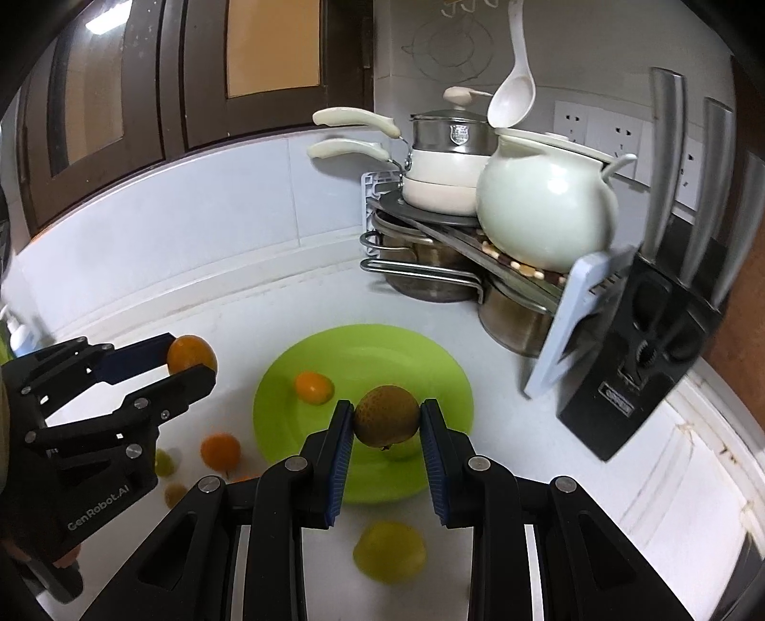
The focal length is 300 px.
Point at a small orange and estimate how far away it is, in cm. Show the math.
Location: (313, 387)
Edge pixels: (308, 404), (319, 373)
Size in the image = sqrt((319 - 308)^2 + (404 - 373)^2) = 33 px
Actual size: about 3.2 cm
Distance from the camera = focal length * actual size / size in the image = 300 * 3.2 / 33 = 29.1 cm
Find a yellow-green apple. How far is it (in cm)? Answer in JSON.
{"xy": [390, 551], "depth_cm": 14.9}
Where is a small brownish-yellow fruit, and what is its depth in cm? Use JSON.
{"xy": [386, 421], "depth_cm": 10.6}
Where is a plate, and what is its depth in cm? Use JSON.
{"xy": [364, 349], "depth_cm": 34.7}
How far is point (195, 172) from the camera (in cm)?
33.6
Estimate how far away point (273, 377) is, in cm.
30.0
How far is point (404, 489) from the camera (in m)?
0.208
